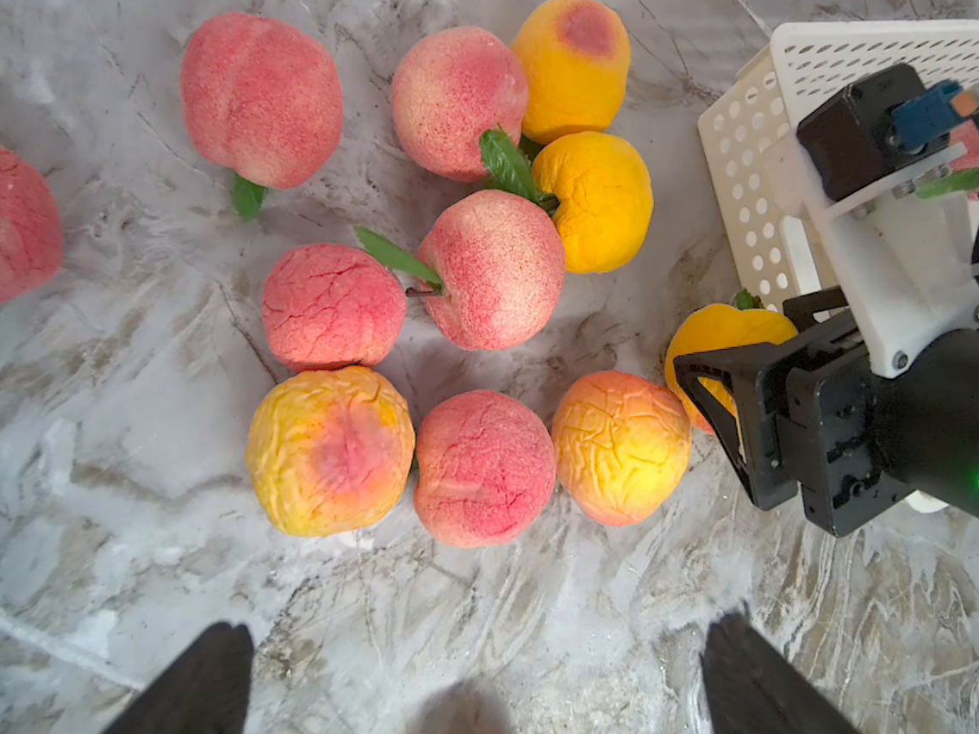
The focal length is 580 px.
If each object's y is its pixel distance from the top edge of the image, which is farther from zero, the pink-red peach at 260,74 or the pink peach at 484,440? -> the pink peach
If a vertical line swept across the image from left to right, which would it hit last: the pink-red peach at 260,74 or the pink peach at 484,440? -> the pink peach
Where would you grab the pink-red peach at 260,74, its left or right side, to pull it out toward the nearest side edge of the image? -> left
